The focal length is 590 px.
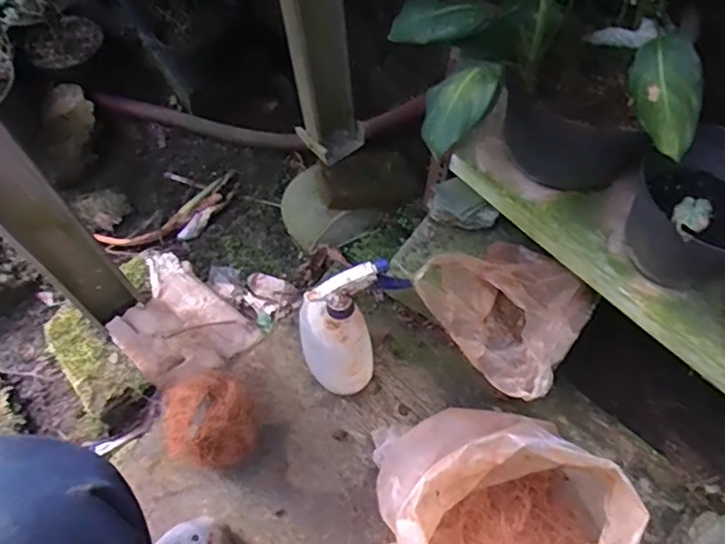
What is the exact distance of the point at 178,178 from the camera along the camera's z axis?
110.1cm

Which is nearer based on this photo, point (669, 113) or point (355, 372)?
point (669, 113)

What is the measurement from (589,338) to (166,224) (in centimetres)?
71.9

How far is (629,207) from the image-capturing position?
0.734 m

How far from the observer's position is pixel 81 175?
42.45 inches

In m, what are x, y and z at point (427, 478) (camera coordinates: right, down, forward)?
(0.055, 0.177, 0.506)

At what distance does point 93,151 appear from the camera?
1.090 metres

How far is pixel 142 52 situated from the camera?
46.09 inches

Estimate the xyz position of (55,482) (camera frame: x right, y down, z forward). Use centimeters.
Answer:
(-16.1, 11.0, 31.0)

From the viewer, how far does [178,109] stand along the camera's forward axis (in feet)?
3.822

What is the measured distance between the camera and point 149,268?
2.952 ft

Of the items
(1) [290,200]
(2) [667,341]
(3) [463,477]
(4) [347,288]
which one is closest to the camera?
(3) [463,477]

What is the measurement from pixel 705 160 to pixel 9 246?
1.006 metres

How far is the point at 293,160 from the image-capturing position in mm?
1129

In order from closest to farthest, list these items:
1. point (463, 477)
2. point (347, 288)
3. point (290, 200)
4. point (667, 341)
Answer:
point (463, 477) → point (347, 288) → point (667, 341) → point (290, 200)

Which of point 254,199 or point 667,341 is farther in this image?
point 254,199

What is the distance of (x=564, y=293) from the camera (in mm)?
758

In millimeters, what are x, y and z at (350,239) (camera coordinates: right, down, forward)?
(-19, -51, 942)

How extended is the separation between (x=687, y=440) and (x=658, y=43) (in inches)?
22.94

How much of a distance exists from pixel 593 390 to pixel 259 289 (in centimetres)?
55.4

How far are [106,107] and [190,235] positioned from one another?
31.3cm

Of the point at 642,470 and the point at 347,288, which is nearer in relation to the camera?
the point at 347,288

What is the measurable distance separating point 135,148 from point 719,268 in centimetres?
99.3
